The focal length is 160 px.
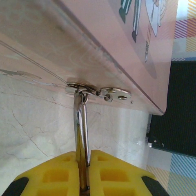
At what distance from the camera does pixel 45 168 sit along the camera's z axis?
6.8cm

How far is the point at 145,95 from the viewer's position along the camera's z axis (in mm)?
101

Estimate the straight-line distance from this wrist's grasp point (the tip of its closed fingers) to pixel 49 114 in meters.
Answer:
0.067

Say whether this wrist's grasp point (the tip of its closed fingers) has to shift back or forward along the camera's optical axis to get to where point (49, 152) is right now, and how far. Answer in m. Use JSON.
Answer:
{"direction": "forward", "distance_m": 0.057}

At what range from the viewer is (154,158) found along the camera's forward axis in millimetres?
669

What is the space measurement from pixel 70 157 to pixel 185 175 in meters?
0.675

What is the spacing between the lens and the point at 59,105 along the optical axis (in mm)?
155

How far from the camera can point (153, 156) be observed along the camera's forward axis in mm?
675

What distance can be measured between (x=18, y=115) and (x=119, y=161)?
0.082 metres

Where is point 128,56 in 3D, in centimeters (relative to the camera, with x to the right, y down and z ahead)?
(1.3, -1.8, 7.2)

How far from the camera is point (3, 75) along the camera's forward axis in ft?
0.337

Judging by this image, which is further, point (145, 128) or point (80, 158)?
point (145, 128)

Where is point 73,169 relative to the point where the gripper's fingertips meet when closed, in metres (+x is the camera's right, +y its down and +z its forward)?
(-0.002, -0.005, -0.025)

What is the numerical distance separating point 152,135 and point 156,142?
0.025 m

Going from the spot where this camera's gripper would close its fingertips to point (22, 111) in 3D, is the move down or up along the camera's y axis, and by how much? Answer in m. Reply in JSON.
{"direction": "up", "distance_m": 0.025}

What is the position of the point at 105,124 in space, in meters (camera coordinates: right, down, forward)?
(0.011, 0.041, 0.254)

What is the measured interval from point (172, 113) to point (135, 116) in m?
0.182

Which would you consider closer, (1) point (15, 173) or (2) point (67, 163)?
(2) point (67, 163)

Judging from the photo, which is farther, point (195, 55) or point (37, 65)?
point (195, 55)

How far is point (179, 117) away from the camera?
1.685 feet

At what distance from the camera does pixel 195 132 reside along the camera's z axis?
486mm

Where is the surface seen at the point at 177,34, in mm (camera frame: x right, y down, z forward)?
(306, -243, 644)

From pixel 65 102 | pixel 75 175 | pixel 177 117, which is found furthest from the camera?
pixel 177 117

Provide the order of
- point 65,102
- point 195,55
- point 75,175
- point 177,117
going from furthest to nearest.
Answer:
point 195,55 > point 177,117 > point 65,102 > point 75,175

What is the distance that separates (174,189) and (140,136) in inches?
11.75

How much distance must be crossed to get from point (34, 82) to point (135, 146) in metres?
0.383

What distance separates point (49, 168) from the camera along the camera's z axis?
0.069 metres
